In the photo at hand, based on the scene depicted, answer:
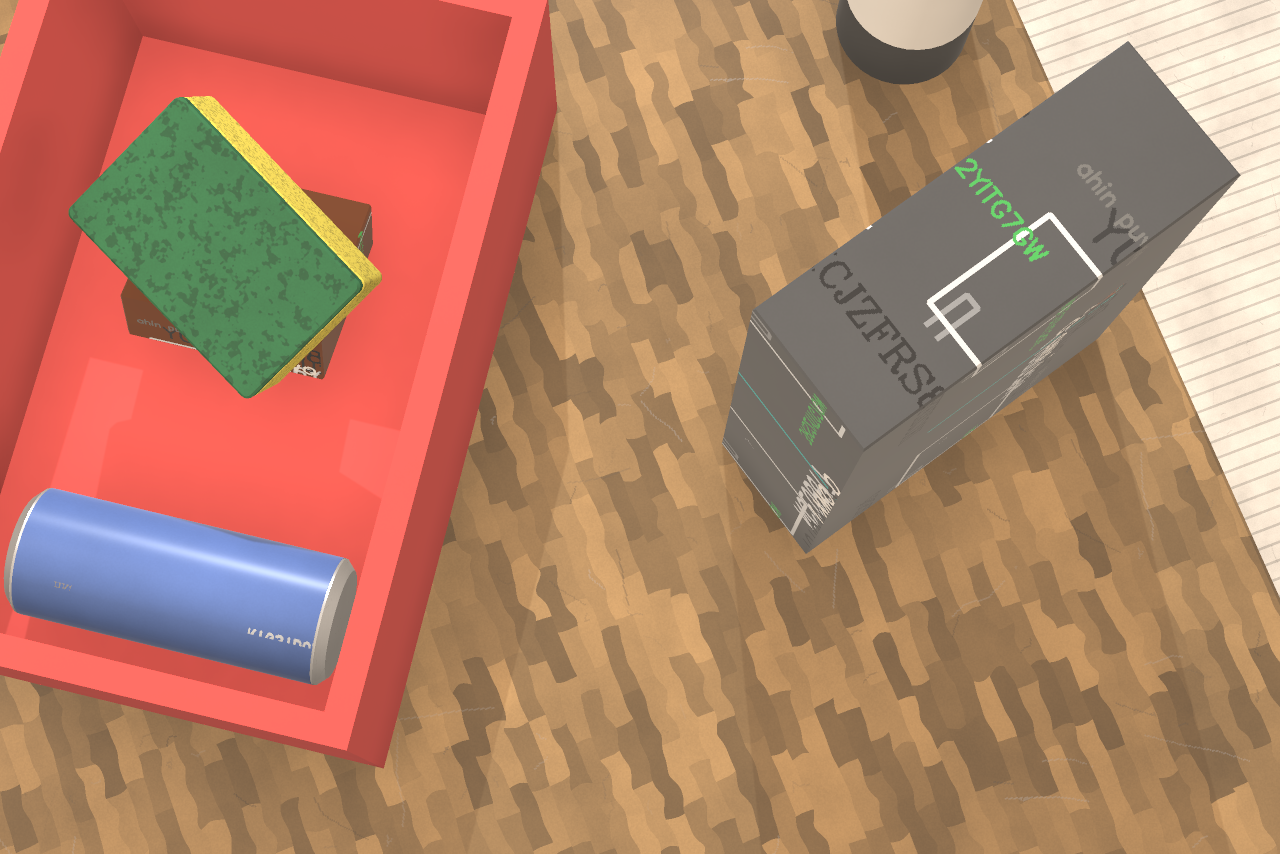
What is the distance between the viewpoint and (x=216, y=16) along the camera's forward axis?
88.6 cm

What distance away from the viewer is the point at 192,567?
2.716 feet

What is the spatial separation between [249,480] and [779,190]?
0.26m

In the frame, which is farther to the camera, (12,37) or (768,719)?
(768,719)

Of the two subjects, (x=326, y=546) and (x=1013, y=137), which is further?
(x=326, y=546)

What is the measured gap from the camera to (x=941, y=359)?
0.68 metres

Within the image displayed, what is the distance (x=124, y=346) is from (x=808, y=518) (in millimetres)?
308

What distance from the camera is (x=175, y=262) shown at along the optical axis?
0.81 metres

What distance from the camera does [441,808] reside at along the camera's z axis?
0.86 metres

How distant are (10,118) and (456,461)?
8.78 inches

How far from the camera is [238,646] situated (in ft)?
2.72

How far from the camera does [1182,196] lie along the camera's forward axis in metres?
0.70

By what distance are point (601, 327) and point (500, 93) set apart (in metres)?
0.14

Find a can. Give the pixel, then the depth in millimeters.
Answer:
[180, 585], 826 millimeters

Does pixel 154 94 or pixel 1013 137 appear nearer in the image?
pixel 1013 137

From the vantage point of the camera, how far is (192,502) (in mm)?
887

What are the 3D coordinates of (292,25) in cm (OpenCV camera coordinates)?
(-14.6, -16.9, 87.5)

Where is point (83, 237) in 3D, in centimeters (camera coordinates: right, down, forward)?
(-24.4, -8.3, 91.1)
